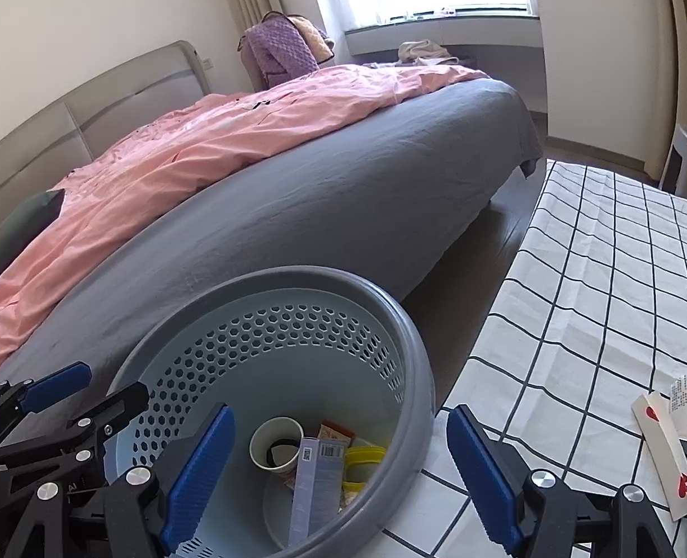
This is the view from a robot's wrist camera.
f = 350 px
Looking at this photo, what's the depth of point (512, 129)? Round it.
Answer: about 32 in
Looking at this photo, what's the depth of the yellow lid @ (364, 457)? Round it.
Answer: about 15 in
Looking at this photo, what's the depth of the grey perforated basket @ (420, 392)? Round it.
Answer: about 7 in
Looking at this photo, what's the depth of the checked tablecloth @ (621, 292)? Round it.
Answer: about 9 in
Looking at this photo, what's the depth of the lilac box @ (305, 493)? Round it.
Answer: about 12 in
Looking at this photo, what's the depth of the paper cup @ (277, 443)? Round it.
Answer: about 15 in
